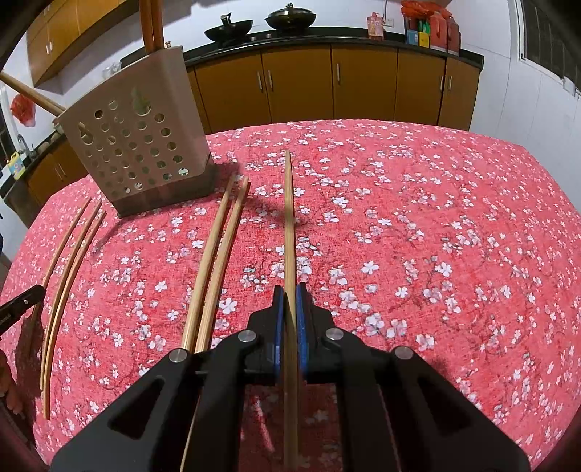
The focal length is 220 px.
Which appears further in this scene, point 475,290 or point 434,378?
point 475,290

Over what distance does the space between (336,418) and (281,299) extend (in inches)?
2.75

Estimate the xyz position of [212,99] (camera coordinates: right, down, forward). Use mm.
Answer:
(-445, -787, 1065)

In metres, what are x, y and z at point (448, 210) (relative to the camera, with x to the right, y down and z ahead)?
(0.142, -0.023, 0.164)

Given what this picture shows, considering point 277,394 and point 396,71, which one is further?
point 396,71

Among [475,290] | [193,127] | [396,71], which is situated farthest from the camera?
[396,71]

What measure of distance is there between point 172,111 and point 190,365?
0.169 m

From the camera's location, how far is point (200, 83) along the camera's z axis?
0.977 metres

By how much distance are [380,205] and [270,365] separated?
0.152 meters

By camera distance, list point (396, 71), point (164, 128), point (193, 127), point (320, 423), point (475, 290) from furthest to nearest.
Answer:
point (396, 71), point (193, 127), point (164, 128), point (475, 290), point (320, 423)

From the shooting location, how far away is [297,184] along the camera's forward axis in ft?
0.657

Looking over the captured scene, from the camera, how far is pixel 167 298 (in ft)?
0.444

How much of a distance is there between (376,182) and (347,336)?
0.527 feet

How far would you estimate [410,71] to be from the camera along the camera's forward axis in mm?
951

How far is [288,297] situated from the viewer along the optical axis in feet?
0.407

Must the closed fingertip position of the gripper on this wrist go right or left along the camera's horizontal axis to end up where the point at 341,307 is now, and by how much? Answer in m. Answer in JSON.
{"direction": "right", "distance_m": 0.029}

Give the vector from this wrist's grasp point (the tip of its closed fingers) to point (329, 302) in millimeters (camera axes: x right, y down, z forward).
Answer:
(22, 2, -3)

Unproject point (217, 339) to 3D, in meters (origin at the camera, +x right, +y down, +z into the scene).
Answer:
(-0.042, 0.060, 0.116)

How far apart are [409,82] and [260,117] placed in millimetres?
976

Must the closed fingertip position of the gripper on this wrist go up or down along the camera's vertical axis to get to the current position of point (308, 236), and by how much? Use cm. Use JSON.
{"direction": "up", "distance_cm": 3.6}

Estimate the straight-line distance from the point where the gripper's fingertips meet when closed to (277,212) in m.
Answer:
0.075

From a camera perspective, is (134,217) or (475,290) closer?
(475,290)

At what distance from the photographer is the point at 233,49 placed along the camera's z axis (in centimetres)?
85.9

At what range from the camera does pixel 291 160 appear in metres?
0.229

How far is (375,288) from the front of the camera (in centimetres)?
12.7

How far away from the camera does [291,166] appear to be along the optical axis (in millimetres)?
220

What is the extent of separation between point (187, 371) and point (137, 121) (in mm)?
181
